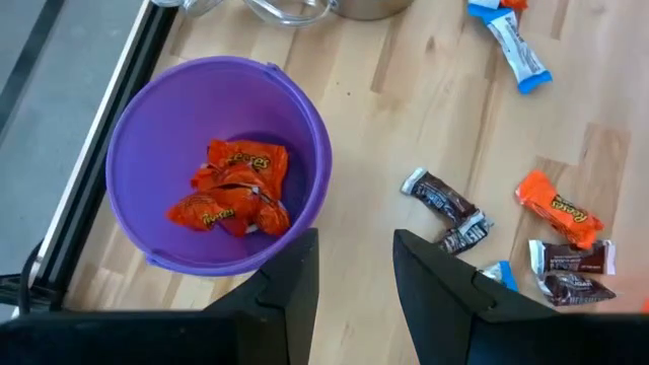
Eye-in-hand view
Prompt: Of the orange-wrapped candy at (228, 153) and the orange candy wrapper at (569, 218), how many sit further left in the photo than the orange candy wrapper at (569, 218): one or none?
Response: one

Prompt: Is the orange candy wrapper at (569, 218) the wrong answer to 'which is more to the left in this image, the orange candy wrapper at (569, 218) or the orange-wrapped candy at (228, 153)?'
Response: yes

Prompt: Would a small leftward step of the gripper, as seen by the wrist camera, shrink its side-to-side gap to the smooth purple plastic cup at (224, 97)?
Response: yes

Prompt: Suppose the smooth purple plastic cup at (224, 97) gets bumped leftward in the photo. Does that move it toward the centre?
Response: no

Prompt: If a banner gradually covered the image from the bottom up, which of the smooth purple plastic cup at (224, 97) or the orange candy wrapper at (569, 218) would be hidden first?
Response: the orange candy wrapper

